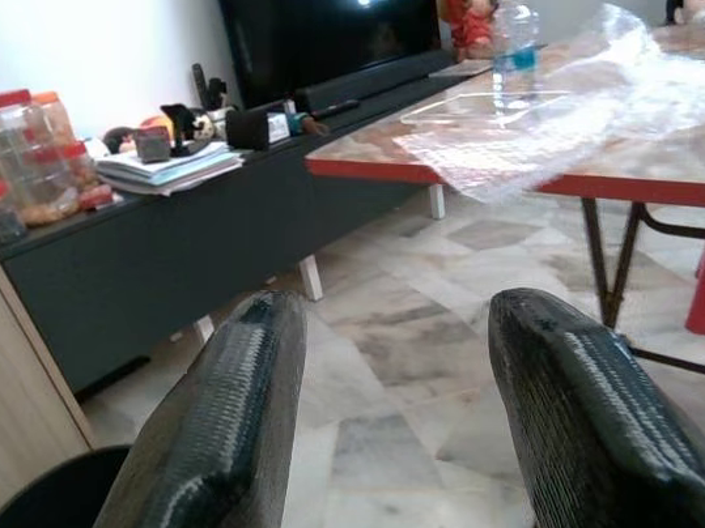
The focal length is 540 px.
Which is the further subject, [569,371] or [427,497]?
[427,497]

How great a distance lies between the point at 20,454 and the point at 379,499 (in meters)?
0.658

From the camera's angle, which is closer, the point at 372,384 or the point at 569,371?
the point at 569,371

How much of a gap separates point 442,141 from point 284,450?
0.526m

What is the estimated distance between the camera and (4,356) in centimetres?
88.6

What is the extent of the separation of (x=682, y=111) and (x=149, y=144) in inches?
41.23

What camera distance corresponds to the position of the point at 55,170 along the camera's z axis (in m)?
1.141

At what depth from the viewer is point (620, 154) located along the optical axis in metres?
0.446

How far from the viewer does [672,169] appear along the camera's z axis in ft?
1.316

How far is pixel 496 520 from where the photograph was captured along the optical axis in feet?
3.157

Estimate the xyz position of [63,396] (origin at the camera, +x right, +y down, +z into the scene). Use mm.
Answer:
(-523, 241, 970)

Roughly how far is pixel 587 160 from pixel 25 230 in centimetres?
106.9

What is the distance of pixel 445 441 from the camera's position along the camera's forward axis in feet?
3.760

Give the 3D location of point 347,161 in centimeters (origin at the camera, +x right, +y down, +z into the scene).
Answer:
(-0.6, -11.1, 58.3)

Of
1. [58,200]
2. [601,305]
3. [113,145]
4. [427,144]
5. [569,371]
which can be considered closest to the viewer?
[569,371]

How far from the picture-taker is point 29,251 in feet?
3.344

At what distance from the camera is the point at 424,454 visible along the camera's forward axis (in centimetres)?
112.6

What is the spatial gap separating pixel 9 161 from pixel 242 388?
1231mm

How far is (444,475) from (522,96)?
2.517ft

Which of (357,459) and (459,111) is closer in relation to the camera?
(459,111)

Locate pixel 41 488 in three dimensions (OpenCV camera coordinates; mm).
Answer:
(-496, 358, 853)

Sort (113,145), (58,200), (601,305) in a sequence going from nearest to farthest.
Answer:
(601,305)
(58,200)
(113,145)

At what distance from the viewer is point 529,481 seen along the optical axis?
0.084 metres
